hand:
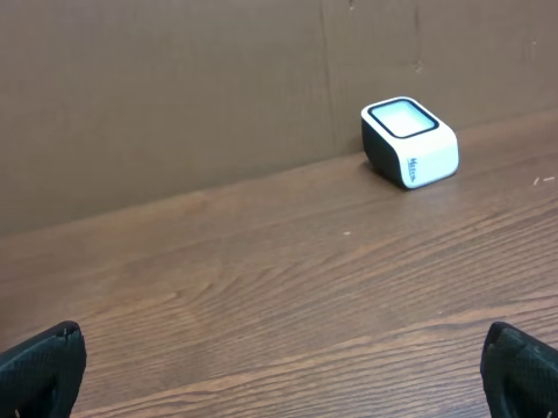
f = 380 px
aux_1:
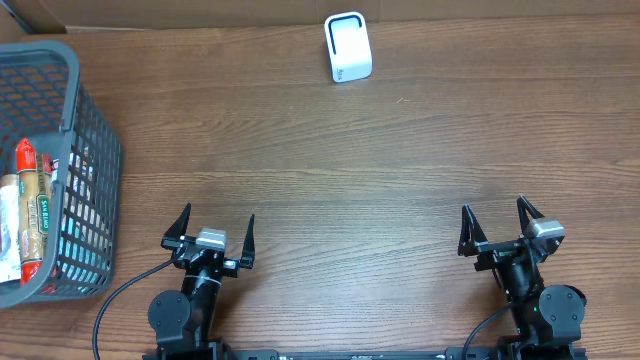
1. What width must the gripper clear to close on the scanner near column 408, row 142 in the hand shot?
Roughly 11.7 cm
